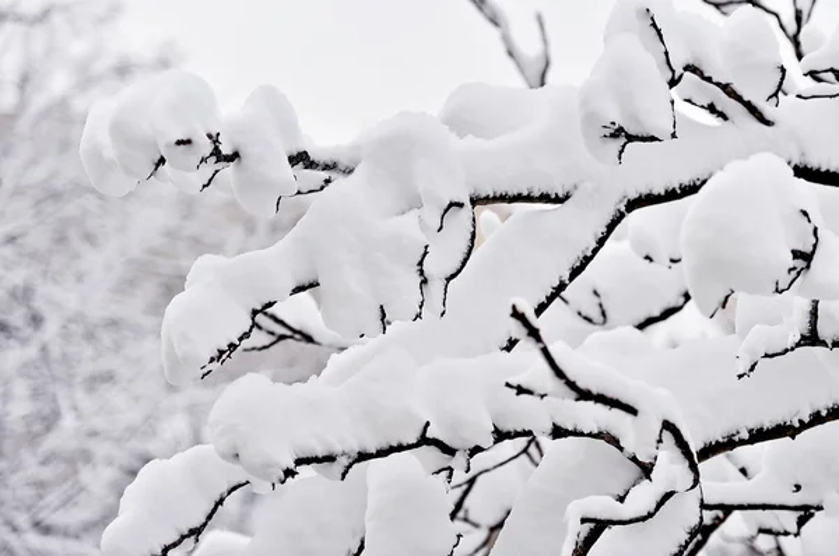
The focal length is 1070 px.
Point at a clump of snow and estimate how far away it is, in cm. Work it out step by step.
Pixel: (747, 231)
Edges: (698, 305), (789, 168)
Span in pixels = √((789 − 698)² + (305 − 168)²) = 164 px
Actual span ≈ 13.0 cm
Distance = focal length × actual span / span in pixels = 1070 × 13.0 / 164 = 84.8 cm
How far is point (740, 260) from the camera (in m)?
0.829
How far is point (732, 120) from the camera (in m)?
1.191
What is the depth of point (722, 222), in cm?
83.7
